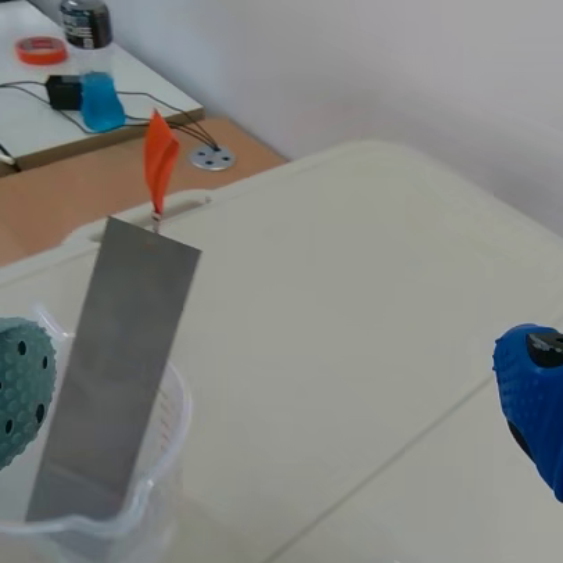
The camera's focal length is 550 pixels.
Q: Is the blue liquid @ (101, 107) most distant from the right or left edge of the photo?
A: Right.
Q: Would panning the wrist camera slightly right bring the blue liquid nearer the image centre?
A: No.
